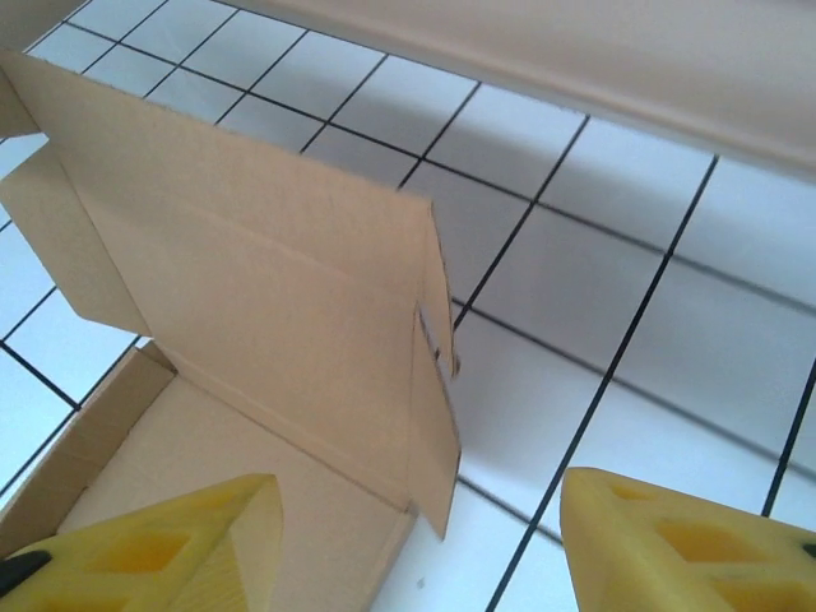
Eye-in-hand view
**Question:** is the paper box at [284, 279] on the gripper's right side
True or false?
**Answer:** False

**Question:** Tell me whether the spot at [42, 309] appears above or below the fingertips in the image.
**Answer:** Above

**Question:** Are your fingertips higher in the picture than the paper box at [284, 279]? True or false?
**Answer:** False

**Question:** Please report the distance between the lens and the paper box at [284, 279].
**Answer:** 190mm

